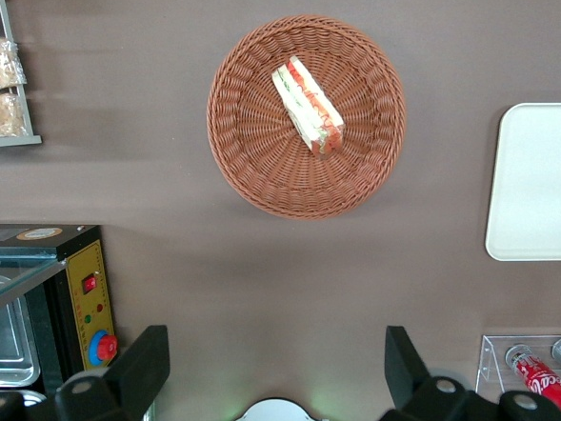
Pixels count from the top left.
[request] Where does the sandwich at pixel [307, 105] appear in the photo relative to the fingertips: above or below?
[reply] above
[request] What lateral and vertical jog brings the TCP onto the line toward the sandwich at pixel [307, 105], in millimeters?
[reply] 14 mm to the right; 140 mm up
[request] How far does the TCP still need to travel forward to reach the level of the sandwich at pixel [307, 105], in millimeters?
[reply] 357 mm
